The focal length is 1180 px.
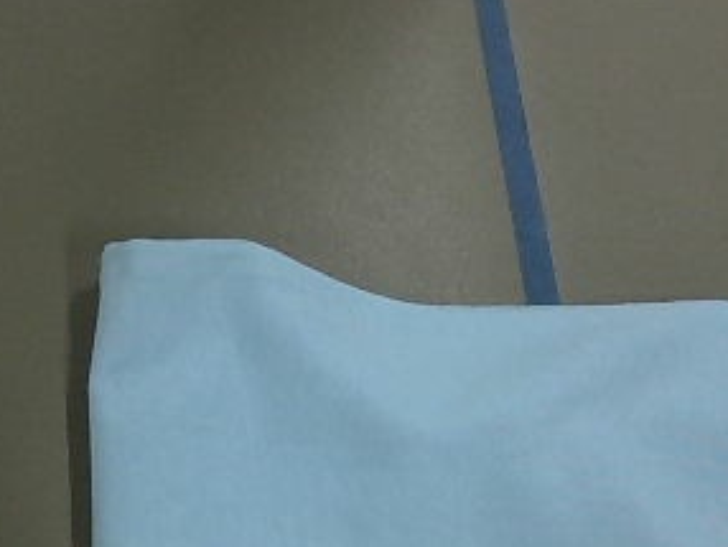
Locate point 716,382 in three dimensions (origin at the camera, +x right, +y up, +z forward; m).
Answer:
(0.099, -0.032, 0.353)

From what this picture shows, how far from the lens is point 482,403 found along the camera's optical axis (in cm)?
32.5

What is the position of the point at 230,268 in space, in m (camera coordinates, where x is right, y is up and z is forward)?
(-0.035, 0.002, 0.315)

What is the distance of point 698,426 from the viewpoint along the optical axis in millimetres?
345

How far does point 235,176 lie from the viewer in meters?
0.33

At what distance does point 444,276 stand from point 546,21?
10.0 cm

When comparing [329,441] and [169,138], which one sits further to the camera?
[169,138]

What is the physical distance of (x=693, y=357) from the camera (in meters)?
0.35

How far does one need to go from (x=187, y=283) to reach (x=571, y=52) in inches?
6.03

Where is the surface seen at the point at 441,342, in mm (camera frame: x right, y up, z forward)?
(21, -19, 330)

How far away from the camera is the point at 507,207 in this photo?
357 millimetres

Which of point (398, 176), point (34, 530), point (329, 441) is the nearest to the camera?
point (34, 530)

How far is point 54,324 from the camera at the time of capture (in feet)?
0.97

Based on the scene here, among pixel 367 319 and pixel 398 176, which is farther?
pixel 398 176

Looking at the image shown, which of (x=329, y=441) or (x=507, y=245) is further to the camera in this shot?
(x=507, y=245)

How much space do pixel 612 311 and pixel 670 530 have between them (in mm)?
64

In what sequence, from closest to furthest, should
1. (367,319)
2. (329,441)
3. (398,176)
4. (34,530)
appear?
(34,530), (329,441), (367,319), (398,176)

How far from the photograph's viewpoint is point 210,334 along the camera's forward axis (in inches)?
11.99

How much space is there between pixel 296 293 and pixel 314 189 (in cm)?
3.6

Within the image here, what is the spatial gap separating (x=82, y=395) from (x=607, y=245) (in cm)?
16.2

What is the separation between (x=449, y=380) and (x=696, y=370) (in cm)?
7.6

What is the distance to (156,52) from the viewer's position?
342 mm

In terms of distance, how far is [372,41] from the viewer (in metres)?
0.37
